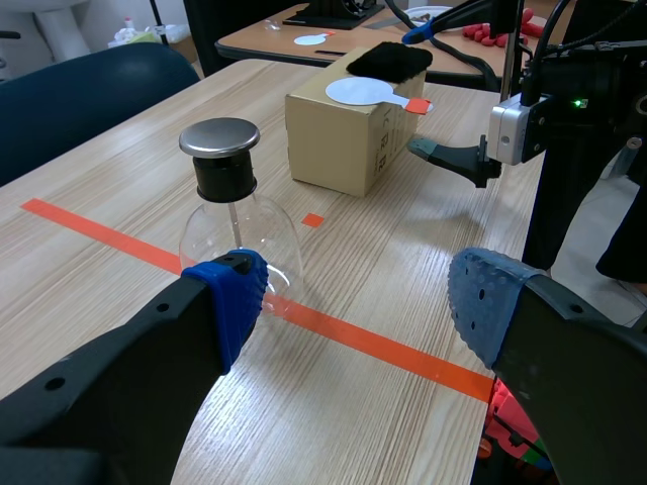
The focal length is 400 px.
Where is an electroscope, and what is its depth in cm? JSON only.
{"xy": [223, 193], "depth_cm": 25.5}
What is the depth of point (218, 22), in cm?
128.5
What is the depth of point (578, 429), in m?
0.084
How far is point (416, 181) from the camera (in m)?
0.470
